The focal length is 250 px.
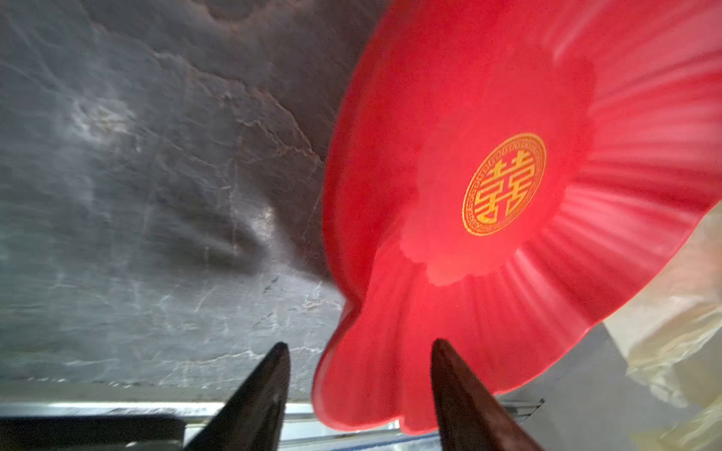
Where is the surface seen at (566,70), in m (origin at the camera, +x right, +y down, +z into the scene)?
(0.096, -0.064, 0.118)

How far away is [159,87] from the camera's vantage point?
67 millimetres

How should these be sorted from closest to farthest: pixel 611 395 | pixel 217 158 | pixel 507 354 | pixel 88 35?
1. pixel 88 35
2. pixel 217 158
3. pixel 507 354
4. pixel 611 395

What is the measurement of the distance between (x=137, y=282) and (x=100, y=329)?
2.3 cm

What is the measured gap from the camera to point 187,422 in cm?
13.5

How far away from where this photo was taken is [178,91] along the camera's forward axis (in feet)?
0.227

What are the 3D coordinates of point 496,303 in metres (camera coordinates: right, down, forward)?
(0.100, 0.060, 0.185)

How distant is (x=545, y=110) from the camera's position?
0.414 feet

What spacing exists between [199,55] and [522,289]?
0.225m

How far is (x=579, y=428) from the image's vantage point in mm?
594

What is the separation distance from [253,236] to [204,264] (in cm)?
2.0

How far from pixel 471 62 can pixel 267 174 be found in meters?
0.085

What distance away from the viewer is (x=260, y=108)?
0.079 m

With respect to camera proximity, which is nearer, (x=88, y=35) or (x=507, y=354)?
(x=88, y=35)

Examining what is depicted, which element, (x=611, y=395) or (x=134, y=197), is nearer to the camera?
(x=134, y=197)

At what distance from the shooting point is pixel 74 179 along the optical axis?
69 millimetres

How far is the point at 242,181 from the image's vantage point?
0.088m

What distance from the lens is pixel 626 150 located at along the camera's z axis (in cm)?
15.5

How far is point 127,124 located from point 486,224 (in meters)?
0.167

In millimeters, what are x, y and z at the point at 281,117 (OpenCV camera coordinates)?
(-26, -30, 83)

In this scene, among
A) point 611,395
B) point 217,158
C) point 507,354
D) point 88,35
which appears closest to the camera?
point 88,35

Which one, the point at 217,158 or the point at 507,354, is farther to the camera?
the point at 507,354

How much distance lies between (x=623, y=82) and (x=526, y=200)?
71 millimetres
